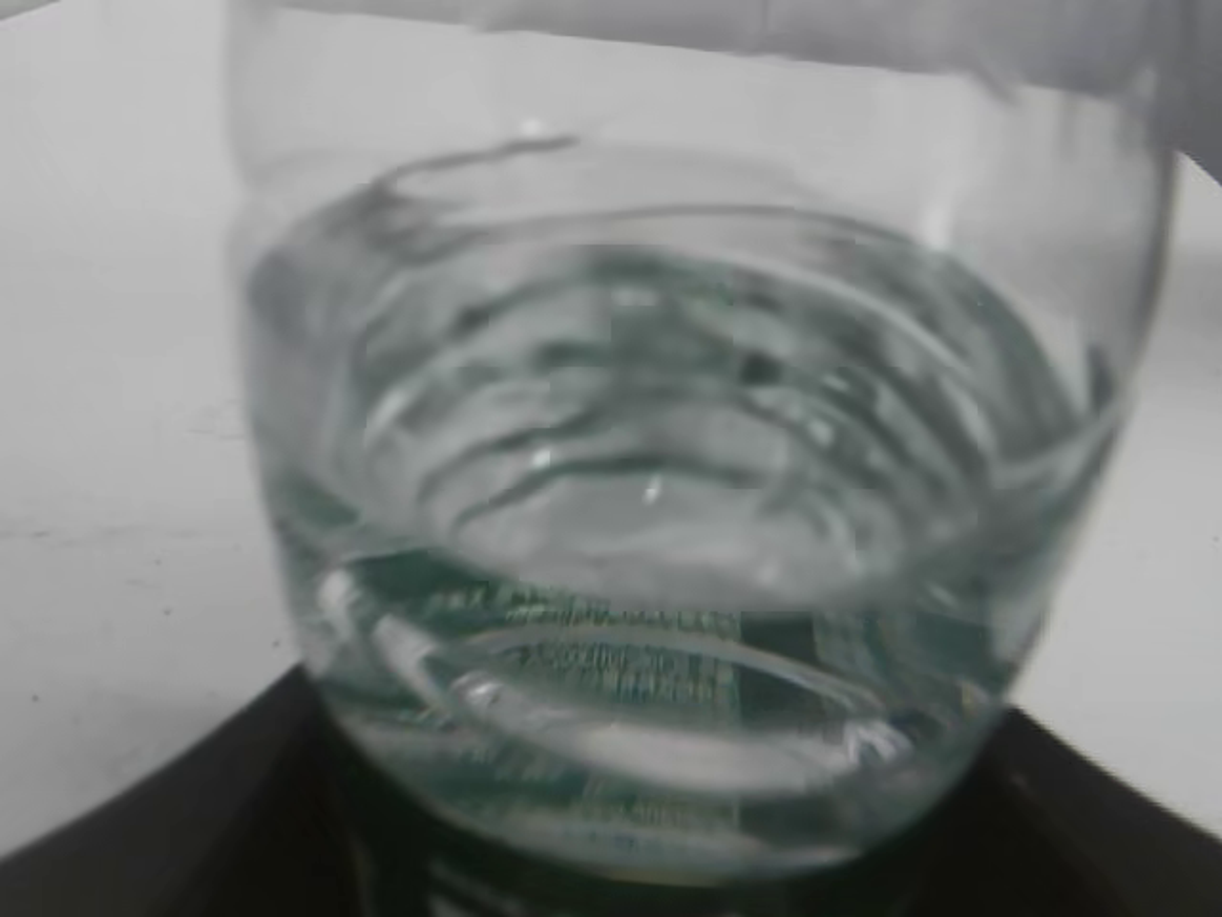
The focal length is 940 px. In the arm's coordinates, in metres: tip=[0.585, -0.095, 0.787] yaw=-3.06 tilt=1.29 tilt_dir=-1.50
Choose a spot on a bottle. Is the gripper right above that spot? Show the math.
Bottle: at (690, 514)
Going straight down, the gripper lands at: (620, 817)
Offset right in the picture ≈ 0.015 m
Offset up in the picture ≈ 0.067 m
Picture right, in the arm's axes = (cos(yaw), sin(yaw)) = (cos(-3.06), sin(-3.06)) = (-0.997, -0.082)
Picture up, in the arm's axes = (-sin(yaw), cos(yaw)) = (0.082, -0.997)
Move = offset right · picture right + offset up · picture up = 0.015 · (-0.997, -0.082) + 0.067 · (0.082, -0.997) = (-0.009, -0.068) m
Target = tip + move = (0.585, -0.095) + (-0.009, -0.068) = (0.576, -0.163) m
Distance to move = √((-0.009)² + (-0.068)²) = 0.069 m
Lined up (within 0.02 m)? 0.069 ≥ 0.02, so no
